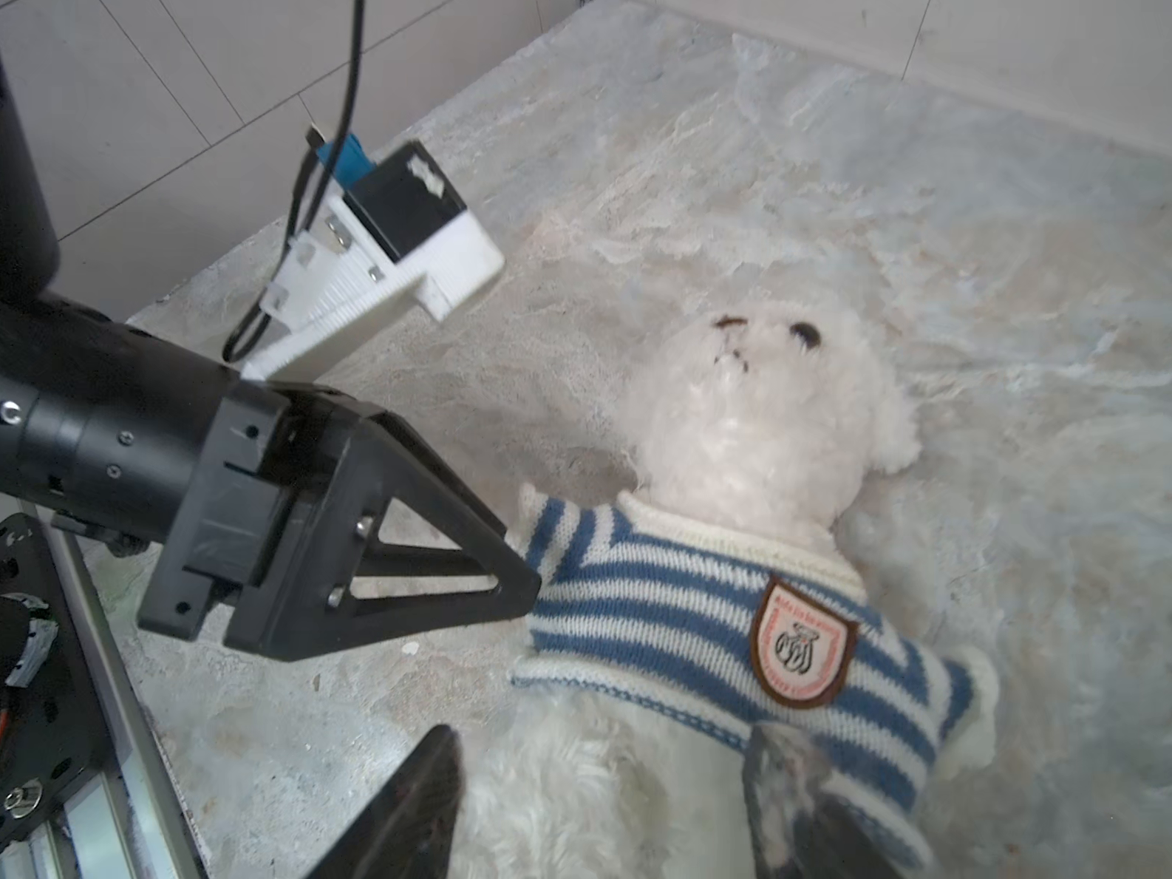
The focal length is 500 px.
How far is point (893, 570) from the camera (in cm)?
25.7
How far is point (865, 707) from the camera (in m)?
0.153
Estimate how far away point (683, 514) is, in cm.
19.6
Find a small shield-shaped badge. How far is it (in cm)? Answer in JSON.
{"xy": [804, 640], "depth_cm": 16.3}
